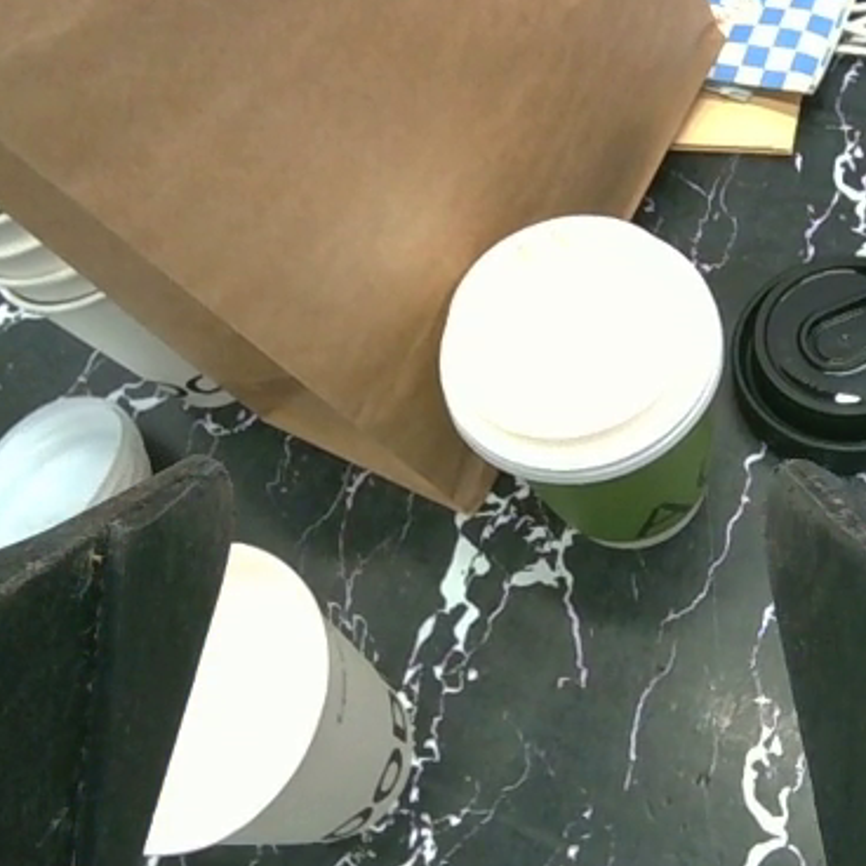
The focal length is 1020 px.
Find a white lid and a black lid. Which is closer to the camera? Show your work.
White lid: at (580, 363), depth: about 31.0 cm
Black lid: at (850, 332), depth: about 39.3 cm
Depths: 31.0 < 39.3
Answer: white lid
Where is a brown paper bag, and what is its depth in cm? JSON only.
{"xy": [288, 27], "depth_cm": 25.3}
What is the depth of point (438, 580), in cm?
41.3
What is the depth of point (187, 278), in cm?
25.8
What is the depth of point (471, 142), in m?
0.331
